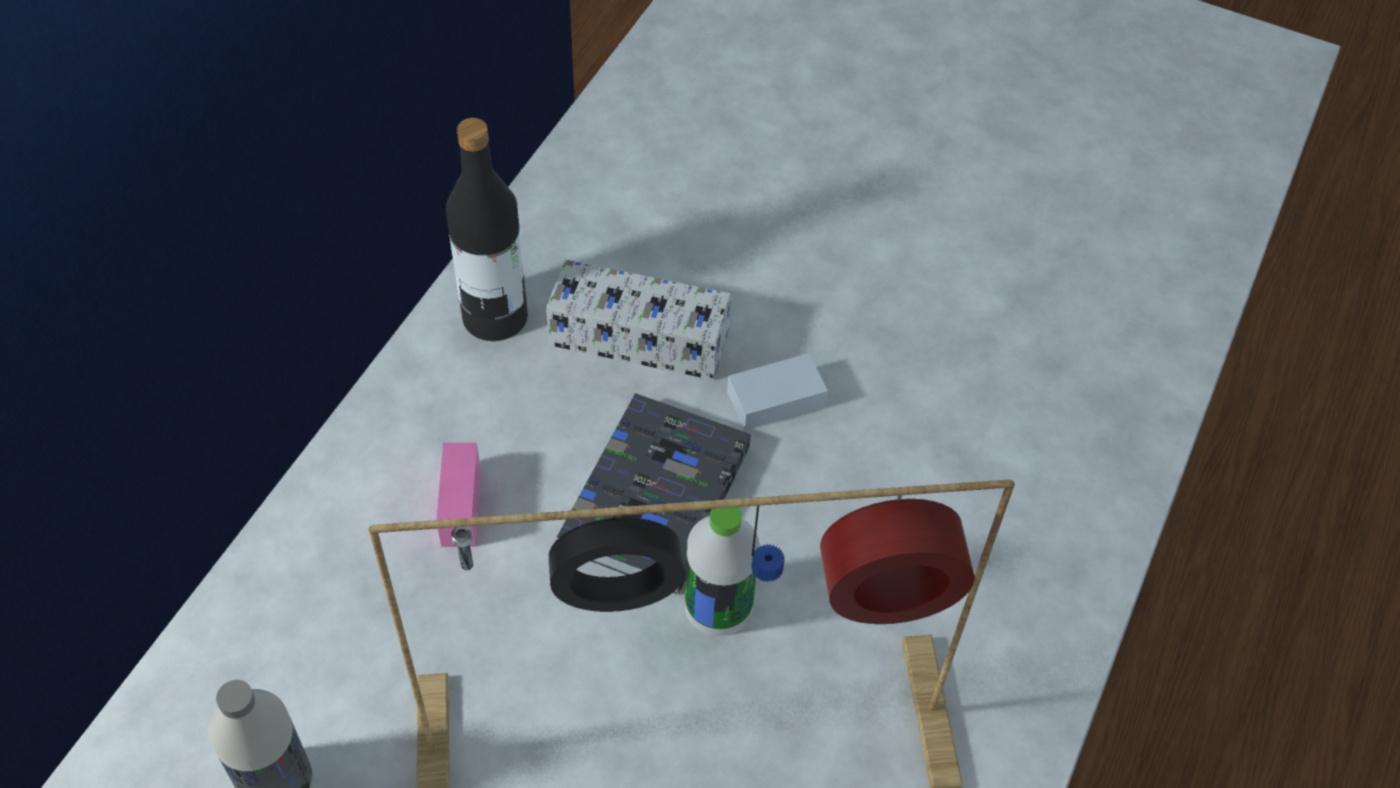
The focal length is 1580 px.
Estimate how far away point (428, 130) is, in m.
2.473
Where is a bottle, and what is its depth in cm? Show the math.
Location: (257, 739)
Opposite edges: (218, 757), (292, 724)
Apparent span = √((292 − 218)² + (757 − 724)²) = 81 px
Actual span ≈ 6.7 cm
Distance from the camera = focal length × actual span ÷ apparent span = 1580 × 6.7 ÷ 81 = 130.7 cm
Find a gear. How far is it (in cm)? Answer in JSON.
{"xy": [767, 563], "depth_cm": 125.9}
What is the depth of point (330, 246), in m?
2.327
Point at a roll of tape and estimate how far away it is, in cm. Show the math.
Location: (611, 543)
Opposite edges: (549, 571), (682, 558)
Apparent span = √((682 − 549)² + (571 − 558)²) = 134 px
Actual span ≈ 10.2 cm
Distance from the camera = focal length × actual span ÷ apparent span = 1580 × 10.2 ÷ 134 = 120.3 cm
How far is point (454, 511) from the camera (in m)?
1.616
